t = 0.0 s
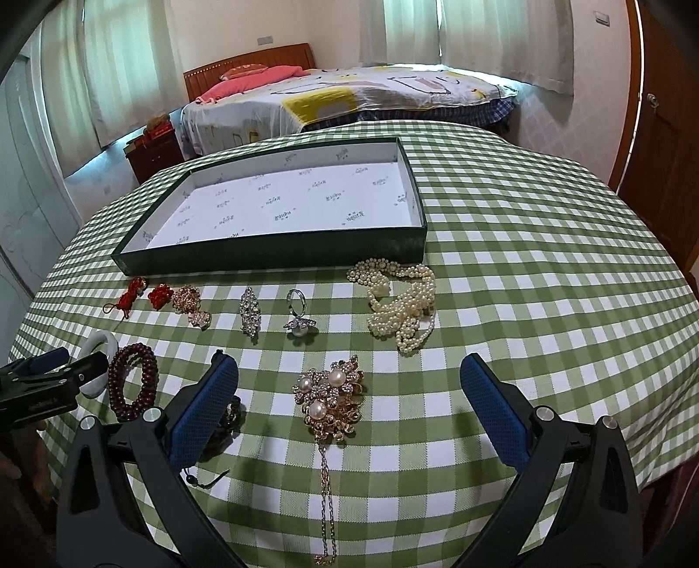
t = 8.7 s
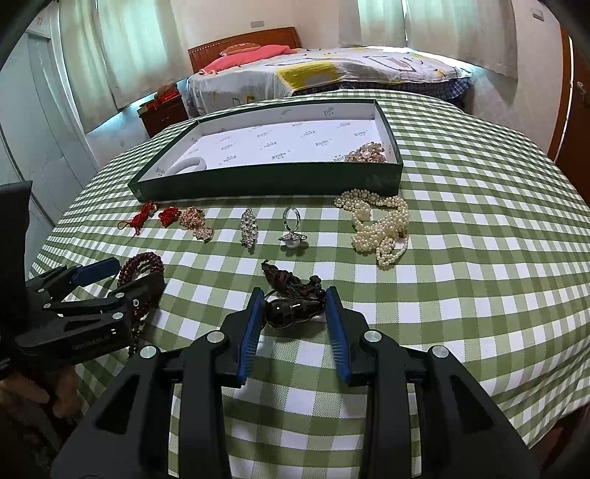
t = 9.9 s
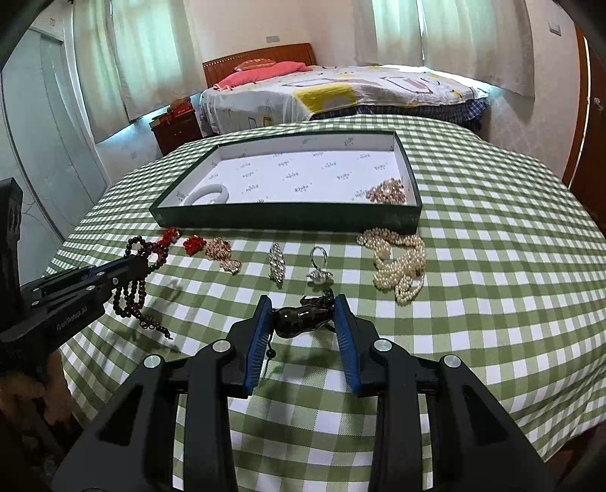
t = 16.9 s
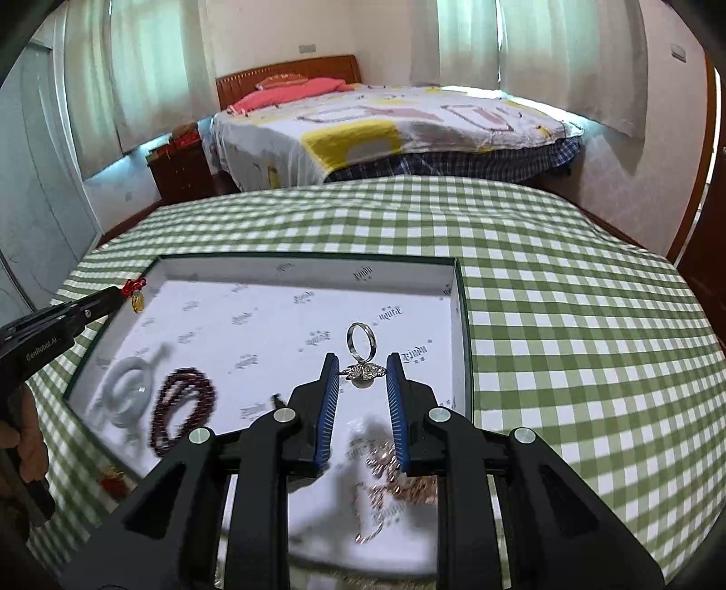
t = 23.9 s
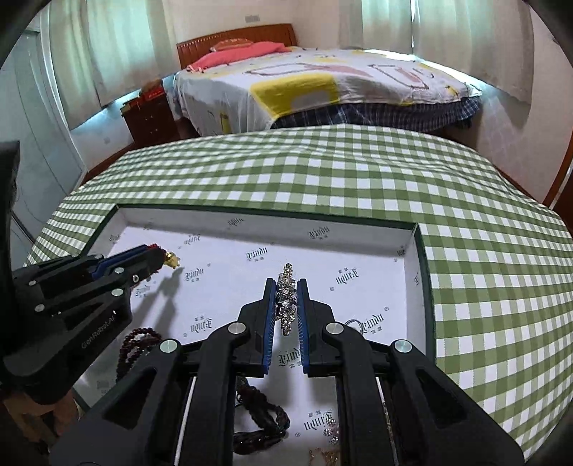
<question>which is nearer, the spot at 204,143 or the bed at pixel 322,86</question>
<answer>The spot at 204,143, I think.</answer>
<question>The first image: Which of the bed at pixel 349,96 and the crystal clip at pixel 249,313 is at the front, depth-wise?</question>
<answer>The crystal clip is nearer.</answer>
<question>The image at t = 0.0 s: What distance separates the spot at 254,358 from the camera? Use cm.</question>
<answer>The spot at 254,358 sits about 16.1 cm away.</answer>
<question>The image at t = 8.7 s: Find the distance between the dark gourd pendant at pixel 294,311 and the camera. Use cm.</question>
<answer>It's 11.4 cm away.</answer>
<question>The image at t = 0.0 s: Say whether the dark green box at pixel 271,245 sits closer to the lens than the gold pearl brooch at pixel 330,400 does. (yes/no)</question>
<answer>No</answer>
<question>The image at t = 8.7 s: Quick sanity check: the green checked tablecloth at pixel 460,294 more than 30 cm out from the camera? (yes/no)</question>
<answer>No</answer>
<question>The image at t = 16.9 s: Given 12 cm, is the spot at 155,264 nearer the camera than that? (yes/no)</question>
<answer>No</answer>
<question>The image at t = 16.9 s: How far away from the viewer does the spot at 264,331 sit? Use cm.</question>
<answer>Its depth is about 21.7 cm.</answer>
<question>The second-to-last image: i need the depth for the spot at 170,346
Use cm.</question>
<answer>I'd estimate 21.1 cm.</answer>
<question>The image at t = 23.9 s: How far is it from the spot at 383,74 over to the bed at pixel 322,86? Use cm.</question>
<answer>They're about 38.1 cm apart.</answer>
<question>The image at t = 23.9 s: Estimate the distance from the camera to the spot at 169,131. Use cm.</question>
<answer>The depth is 173.0 cm.</answer>
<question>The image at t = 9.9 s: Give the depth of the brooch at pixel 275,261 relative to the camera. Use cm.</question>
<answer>20.3 cm from the camera.</answer>
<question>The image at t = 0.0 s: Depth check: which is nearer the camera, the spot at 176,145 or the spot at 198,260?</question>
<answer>The spot at 198,260 is in front.</answer>
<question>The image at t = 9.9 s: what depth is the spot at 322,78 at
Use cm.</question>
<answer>86.4 cm or so.</answer>
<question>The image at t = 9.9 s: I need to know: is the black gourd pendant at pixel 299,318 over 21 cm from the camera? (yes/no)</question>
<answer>No</answer>
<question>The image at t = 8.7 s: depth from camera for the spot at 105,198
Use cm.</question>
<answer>32.6 cm.</answer>
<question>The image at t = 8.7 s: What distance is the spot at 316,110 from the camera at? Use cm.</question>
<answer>Estimated at 32.6 cm.</answer>
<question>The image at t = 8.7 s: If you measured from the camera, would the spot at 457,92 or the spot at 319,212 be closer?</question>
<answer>The spot at 319,212, I think.</answer>
